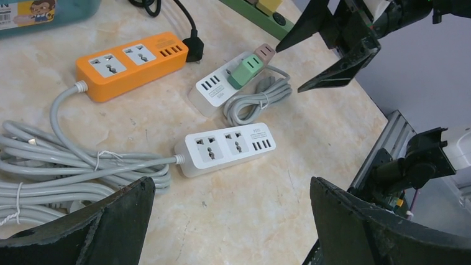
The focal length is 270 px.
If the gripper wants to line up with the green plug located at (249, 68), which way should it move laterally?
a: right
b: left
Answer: a: right
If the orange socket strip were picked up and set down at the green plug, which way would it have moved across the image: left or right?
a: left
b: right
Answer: b: right
